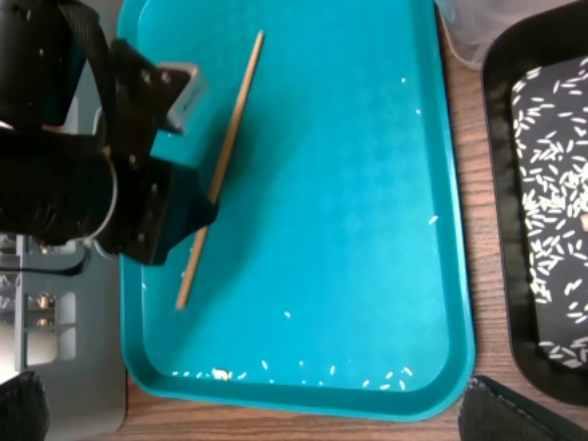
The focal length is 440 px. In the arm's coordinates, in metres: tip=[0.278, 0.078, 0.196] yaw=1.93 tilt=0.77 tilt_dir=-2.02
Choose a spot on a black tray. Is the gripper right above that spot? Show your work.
Black tray: pixel (580, 28)
Where the gripper would land: (438, 325)
Offset right in the picture ≈ 0.075 m
Offset up in the picture ≈ 0.152 m
Picture right, in the arm's axes = (cos(yaw), sin(yaw)) = (cos(1.93), sin(1.93)) = (-0.352, 0.936)
Picture up, in the arm's axes = (-sin(yaw), cos(yaw)) = (-0.936, -0.352)
Move = offset right × picture right + offset up × picture up = 0.075 × (-0.352, 0.936) + 0.152 × (-0.936, -0.352) = (-0.169, 0.017) m
Target = tip + move = (0.278, 0.078) + (-0.169, 0.017) = (0.109, 0.095) m
Length of the move = √((-0.169)² + 0.017²) = 0.170 m
Lined up (within 0.02 m)? 0.170 ≥ 0.02, so no
